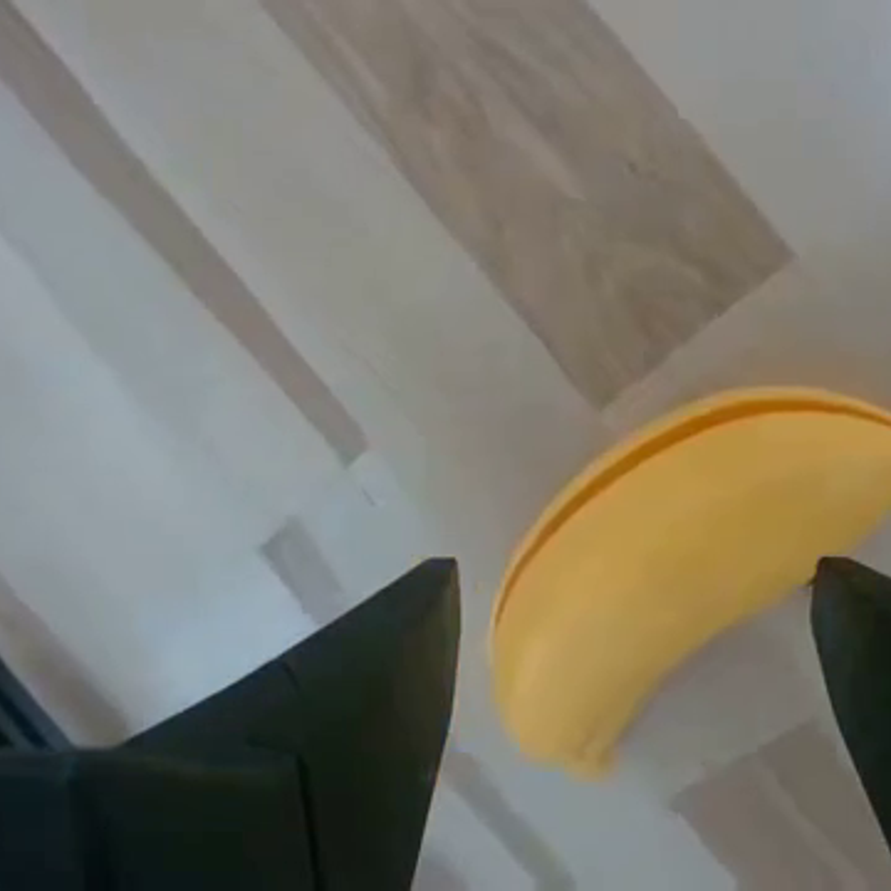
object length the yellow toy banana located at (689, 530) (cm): 7.8
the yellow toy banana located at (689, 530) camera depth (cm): 12.3
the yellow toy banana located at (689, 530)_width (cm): 3.4
